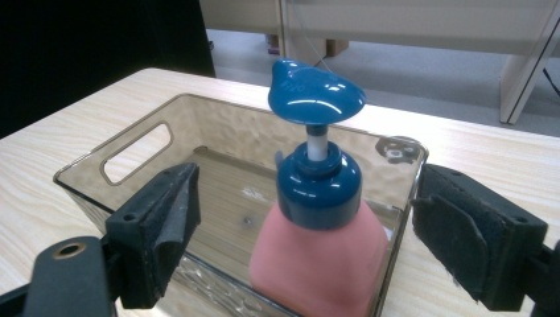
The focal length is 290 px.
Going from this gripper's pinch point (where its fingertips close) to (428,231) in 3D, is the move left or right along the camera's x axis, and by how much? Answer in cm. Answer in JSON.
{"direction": "right", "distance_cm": 3.9}

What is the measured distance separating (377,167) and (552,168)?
0.195 meters

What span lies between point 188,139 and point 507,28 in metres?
1.446

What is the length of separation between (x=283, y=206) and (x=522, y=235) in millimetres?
83

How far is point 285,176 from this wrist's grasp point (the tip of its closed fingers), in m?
0.011

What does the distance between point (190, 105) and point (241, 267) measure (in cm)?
18.8

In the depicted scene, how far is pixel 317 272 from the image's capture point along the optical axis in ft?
0.411

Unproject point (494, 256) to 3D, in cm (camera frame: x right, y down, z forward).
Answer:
(5.0, 2.3, 6.6)

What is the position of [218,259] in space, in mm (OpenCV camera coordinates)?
(-52, 86, 246)

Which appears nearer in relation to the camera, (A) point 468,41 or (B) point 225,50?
(A) point 468,41

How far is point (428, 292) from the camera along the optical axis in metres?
0.211

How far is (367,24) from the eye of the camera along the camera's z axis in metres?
1.415

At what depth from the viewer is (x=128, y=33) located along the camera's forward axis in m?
1.185

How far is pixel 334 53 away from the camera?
84.60 inches

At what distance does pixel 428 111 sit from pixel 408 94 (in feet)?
0.644

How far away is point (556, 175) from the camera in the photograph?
0.929ft

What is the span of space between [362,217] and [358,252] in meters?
0.016

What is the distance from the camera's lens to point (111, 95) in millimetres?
518

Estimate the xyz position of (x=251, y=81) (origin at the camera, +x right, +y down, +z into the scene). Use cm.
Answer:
(-18.5, -53.4, 195.4)

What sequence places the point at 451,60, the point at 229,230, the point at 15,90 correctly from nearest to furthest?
the point at 229,230 → the point at 15,90 → the point at 451,60

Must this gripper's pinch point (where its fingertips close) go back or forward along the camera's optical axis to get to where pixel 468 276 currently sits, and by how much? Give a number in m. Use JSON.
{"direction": "back", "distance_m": 0.038}

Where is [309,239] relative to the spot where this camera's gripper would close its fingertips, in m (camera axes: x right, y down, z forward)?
(0.004, 0.026, 0.011)

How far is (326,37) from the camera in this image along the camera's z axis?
61.20 inches

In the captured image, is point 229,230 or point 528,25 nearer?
point 229,230

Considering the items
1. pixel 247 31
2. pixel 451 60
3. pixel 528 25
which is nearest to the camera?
pixel 528 25

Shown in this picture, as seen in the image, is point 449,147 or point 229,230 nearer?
point 229,230

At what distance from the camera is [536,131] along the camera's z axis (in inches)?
52.64
